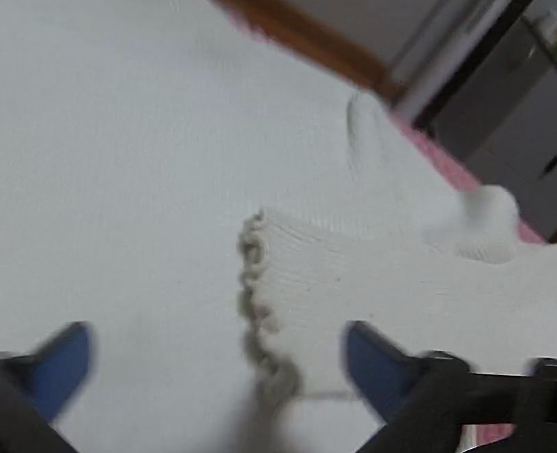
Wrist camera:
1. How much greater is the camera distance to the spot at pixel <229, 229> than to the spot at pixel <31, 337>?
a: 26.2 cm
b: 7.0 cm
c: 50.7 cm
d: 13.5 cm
b: 7.0 cm
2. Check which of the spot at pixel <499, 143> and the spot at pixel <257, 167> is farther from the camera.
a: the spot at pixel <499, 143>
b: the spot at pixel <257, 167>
a: the spot at pixel <499, 143>
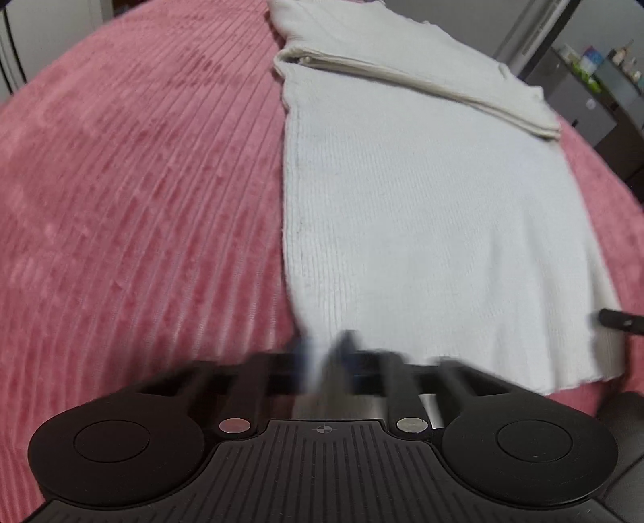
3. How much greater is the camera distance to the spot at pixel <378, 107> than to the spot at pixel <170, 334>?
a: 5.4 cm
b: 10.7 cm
b: 10.7 cm
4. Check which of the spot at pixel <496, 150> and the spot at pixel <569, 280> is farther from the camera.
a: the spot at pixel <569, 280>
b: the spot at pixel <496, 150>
b: the spot at pixel <496, 150>
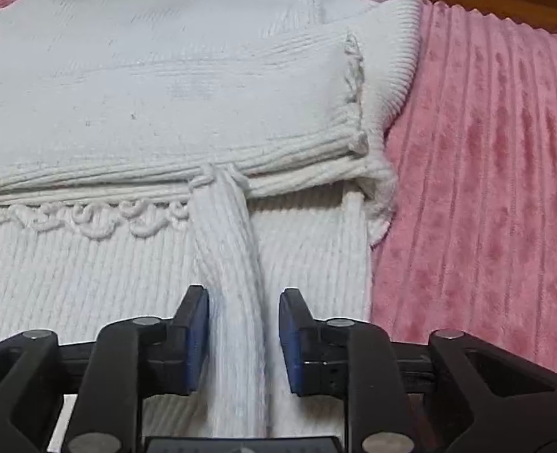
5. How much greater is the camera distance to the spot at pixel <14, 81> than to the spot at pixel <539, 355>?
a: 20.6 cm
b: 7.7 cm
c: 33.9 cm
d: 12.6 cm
d: 12.6 cm
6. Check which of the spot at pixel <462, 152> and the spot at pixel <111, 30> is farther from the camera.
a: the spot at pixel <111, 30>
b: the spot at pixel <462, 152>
a: the spot at pixel <111, 30>
